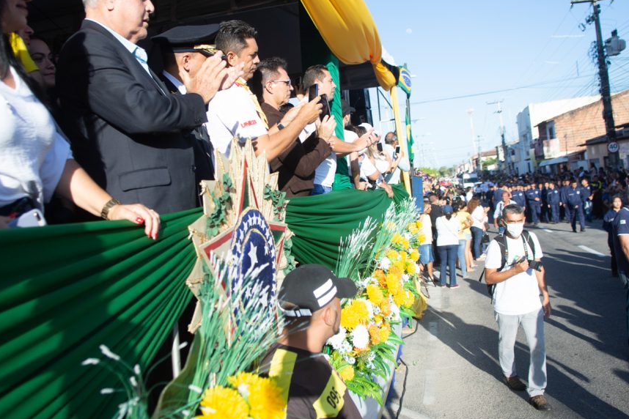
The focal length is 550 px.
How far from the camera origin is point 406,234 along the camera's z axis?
262 inches

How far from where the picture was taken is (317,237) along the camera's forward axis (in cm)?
384

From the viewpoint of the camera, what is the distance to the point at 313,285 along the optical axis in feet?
8.35

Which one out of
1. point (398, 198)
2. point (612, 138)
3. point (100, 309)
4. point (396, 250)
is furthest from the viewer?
point (612, 138)

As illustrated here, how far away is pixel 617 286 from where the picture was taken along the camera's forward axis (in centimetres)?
1035

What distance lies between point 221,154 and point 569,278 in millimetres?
10817

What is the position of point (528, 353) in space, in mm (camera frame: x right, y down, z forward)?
(2598, 1746, 6749)

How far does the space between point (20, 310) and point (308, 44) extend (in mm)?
5120

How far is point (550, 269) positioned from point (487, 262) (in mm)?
7645

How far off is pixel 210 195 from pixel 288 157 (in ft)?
5.62

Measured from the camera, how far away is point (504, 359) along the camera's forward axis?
5.80 metres

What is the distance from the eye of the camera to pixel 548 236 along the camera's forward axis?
20.2 m

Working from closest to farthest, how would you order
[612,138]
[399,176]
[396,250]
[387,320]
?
1. [387,320]
2. [396,250]
3. [399,176]
4. [612,138]

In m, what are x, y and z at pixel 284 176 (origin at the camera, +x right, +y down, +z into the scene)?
(-0.21, -0.23, 3.92)

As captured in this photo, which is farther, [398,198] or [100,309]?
[398,198]

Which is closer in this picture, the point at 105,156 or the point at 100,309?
the point at 100,309

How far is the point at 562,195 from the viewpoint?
24.0m

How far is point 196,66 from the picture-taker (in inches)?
111

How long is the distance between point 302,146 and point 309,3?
1.18m

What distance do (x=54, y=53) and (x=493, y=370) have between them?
18.0ft

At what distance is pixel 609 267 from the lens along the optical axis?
40.8 feet

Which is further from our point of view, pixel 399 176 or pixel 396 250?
pixel 399 176

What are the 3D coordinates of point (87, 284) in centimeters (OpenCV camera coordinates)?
(-60, 20, 144)
